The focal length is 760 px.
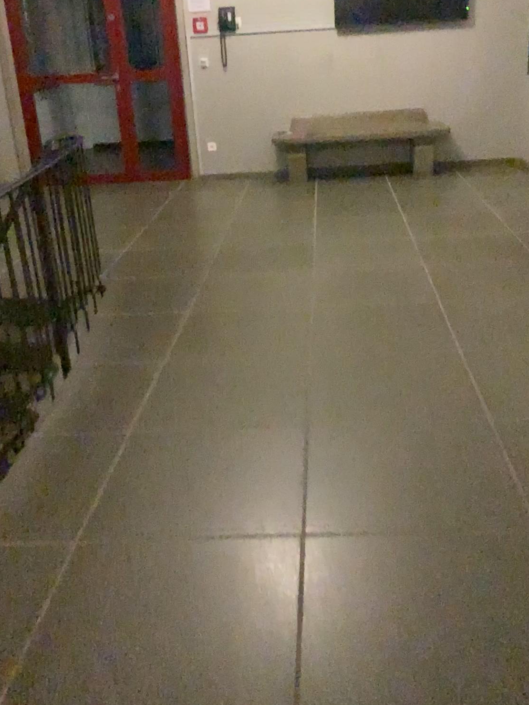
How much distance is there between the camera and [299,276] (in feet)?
14.9

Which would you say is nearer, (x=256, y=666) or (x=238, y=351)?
(x=256, y=666)

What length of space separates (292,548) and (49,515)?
81 centimetres

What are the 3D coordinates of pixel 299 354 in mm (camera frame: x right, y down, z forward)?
(161, 11, 3510)

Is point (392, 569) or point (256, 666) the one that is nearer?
point (256, 666)

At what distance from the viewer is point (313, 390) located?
10.4ft

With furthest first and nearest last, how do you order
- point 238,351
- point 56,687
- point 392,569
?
point 238,351 → point 392,569 → point 56,687

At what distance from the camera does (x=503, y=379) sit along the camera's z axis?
124 inches

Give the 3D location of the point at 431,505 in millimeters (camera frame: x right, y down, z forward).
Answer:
(517, 471, 2367)

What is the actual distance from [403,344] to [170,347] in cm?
111

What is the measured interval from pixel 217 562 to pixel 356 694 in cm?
60

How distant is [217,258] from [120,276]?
64 cm

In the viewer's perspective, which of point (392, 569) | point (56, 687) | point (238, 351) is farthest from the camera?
point (238, 351)

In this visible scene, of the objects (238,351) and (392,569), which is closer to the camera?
(392,569)

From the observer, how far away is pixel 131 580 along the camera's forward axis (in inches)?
85.1

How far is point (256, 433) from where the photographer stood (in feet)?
9.41

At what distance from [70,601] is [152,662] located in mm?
347

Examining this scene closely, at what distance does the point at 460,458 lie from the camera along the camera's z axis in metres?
2.60

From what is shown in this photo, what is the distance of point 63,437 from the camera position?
2945mm

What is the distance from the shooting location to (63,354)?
3.38m

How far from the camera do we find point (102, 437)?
293 cm

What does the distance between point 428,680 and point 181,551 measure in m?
0.81

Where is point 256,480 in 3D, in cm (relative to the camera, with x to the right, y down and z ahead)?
(-3, 43, 257)
